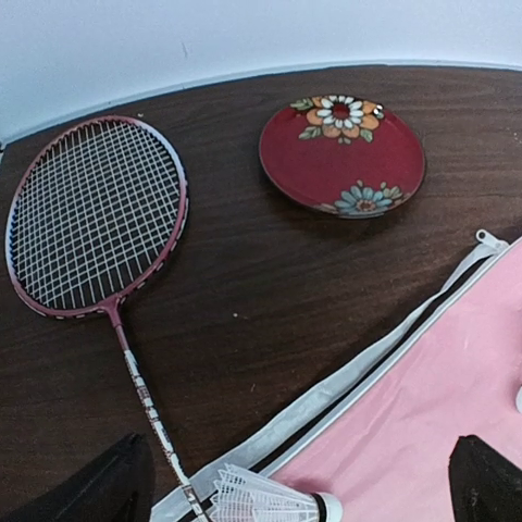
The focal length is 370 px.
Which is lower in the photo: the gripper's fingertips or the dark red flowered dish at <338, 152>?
The gripper's fingertips are lower in the photo.
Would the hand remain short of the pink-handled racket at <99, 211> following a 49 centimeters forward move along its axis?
nope
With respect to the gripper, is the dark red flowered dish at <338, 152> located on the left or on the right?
Right, judging by the image.
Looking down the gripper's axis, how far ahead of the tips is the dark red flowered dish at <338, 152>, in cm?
29.3 centimeters in the pointing direction.
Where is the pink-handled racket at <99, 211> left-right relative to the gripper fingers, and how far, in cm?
Close to 18.9 centimeters left.
